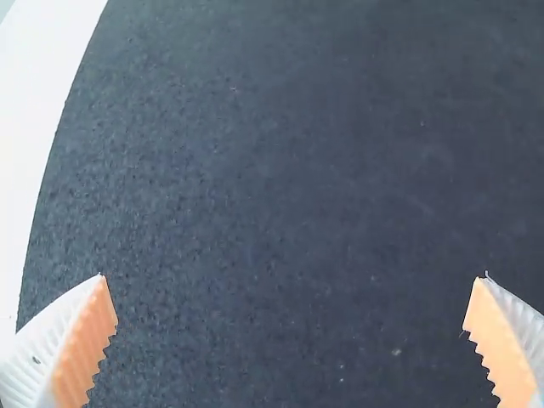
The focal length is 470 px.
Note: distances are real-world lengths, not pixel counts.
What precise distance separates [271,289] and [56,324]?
0.19 m

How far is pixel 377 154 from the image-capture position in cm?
31.6

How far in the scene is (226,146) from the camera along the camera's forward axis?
0.34 metres

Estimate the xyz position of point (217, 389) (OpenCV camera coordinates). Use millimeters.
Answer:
(-46, 106, 261)

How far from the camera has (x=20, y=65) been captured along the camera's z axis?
463mm

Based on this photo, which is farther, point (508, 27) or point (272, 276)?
point (508, 27)

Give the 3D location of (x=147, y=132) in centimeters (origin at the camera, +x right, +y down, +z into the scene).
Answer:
(-11.8, -6.5, 35.9)

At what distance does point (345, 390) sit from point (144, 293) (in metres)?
0.14

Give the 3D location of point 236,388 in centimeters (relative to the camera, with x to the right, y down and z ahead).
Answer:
(-3.4, 10.4, 26.0)

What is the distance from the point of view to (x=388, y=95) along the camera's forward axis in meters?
0.34

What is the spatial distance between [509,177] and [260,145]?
179 millimetres

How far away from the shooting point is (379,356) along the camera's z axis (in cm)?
25.6

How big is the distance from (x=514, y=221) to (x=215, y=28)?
309 millimetres

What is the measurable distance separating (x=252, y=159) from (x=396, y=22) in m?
0.18

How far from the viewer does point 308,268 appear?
28.7 centimetres

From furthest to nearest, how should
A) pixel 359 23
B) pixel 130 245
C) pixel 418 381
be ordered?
pixel 359 23 → pixel 130 245 → pixel 418 381

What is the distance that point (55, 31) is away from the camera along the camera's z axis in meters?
0.48

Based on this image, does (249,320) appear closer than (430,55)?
Yes

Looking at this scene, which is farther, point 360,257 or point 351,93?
point 351,93

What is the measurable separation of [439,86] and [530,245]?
142 mm

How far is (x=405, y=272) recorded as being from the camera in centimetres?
27.6

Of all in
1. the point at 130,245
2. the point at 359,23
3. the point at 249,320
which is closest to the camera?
the point at 249,320

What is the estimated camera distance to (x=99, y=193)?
340 millimetres
